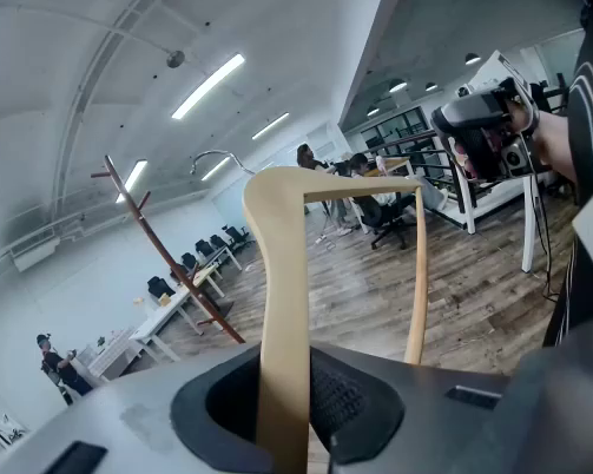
deeper object, pixel (357, 293) vs pixel (140, 359):
pixel (140, 359)
foreground pick, pixel (147, 137) vs pixel (180, 226):
pixel (147, 137)
less depth (pixel (217, 186) vs pixel (311, 238)):
pixel (311, 238)
dist pixel (382, 289) to pixel (180, 226):
5.60 m
pixel (382, 289) depth (from camera):
1.43 m
